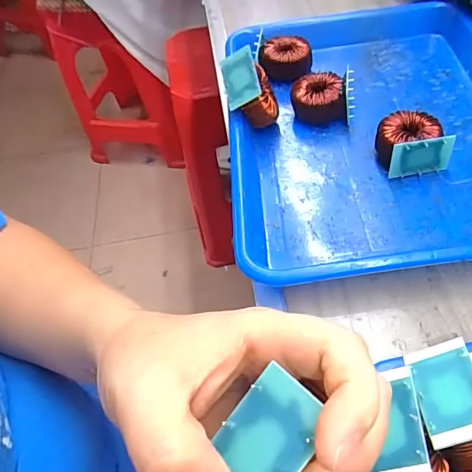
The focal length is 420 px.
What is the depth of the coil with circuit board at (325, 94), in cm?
38.6
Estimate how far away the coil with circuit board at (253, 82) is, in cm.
36.6
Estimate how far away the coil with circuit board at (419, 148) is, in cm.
34.4
